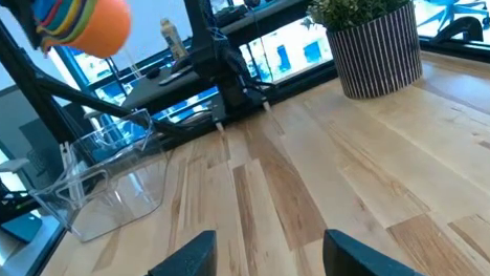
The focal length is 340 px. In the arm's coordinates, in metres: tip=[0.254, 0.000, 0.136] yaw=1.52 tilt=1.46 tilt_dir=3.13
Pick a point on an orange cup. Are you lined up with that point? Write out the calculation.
Orange cup: pixel (102, 39)
Spot straight below the gripper: below the picture
Gap right in the picture ≈ -0.136 m
Gap up in the picture ≈ 0.311 m
Picture right, in the arm's axes = (cos(yaw), sin(yaw)) = (cos(1.52), sin(1.52)) = (0.051, 0.999)
Picture up, in the arm's axes = (-sin(yaw), cos(yaw)) = (-0.999, 0.051)
Move = gap right · picture right + gap up · picture up = -0.136 · (0.051, 0.999) + 0.311 · (-0.999, 0.051) = (-0.318, -0.120) m
New position = tip + move = (0.254, 0.000) + (-0.318, -0.120) = (-0.064, -0.120) m
Distance to move = √((-0.318)² + (-0.120)²) = 0.340 m
Lined up (within 0.02 m)? 0.340 ≥ 0.02, so no
